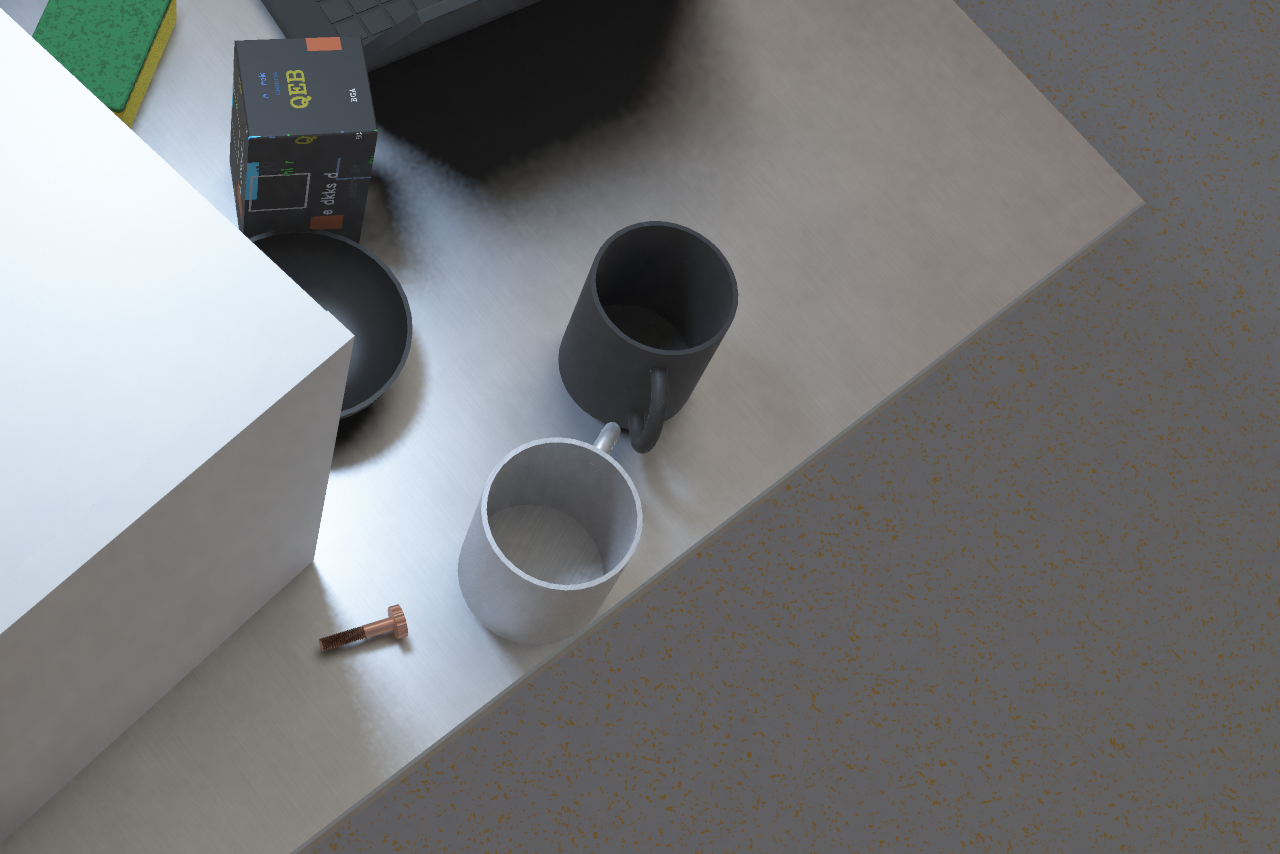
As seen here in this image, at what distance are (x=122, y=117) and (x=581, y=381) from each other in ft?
1.062

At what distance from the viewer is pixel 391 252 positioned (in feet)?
3.878

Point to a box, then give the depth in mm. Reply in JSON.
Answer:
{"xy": [301, 135], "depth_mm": 1051}

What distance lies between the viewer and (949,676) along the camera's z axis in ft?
7.063

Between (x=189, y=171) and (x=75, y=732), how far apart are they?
0.389 meters

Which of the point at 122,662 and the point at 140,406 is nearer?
the point at 140,406

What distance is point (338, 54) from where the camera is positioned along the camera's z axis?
3.537 feet

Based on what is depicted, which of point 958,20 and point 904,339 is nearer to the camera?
point 904,339

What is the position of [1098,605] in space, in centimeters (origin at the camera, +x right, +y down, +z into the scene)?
(54.6, 21.2, 223.3)

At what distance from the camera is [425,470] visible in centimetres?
112.7

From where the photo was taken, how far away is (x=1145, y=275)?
8.032ft

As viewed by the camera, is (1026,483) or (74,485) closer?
(74,485)

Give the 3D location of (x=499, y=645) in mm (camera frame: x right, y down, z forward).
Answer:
(-82, 127, 1092)

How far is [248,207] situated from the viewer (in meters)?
1.110

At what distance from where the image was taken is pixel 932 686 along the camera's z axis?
2143 millimetres

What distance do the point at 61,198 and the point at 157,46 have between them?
383 millimetres

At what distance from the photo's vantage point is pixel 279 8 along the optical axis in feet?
4.015

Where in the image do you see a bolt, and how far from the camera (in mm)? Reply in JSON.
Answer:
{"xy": [369, 630], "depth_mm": 1065}
